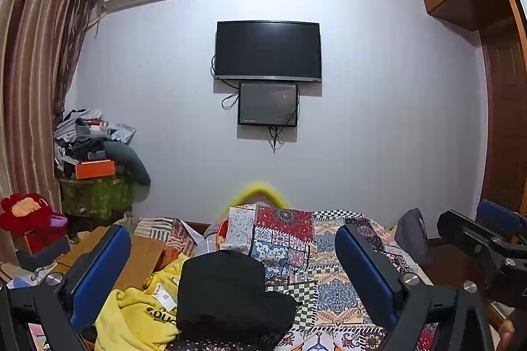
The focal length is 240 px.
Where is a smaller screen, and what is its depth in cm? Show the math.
Location: (267, 104)
Opposite edges: (238, 103), (296, 105)
Apparent size = sqrt((296 - 238)^2 + (105 - 103)^2) = 58 px
True size ≈ 38.7 cm
Depth = focal length * true size / apparent size = 240 * 38.7 / 58 = 160.1 cm
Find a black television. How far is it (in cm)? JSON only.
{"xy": [269, 50], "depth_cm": 153.0}
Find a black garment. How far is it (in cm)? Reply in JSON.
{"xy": [233, 295], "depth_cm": 48.5}
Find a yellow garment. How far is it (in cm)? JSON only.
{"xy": [129, 331], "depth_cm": 38.9}
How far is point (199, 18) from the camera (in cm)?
162.1
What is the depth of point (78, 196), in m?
1.418
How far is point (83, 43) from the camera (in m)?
1.786
